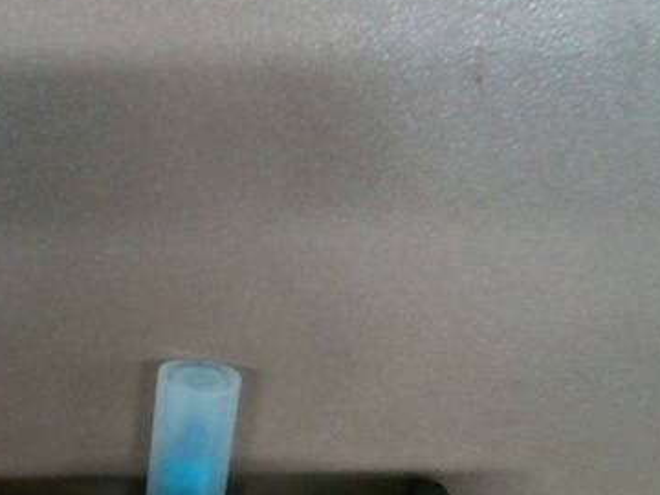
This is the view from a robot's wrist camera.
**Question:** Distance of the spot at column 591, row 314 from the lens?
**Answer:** 13.8 cm.

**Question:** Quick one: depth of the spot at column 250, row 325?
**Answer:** 13.1 cm.

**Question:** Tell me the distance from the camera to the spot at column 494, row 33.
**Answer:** 12.3 cm.

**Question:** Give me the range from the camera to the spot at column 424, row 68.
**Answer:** 12.3 cm.

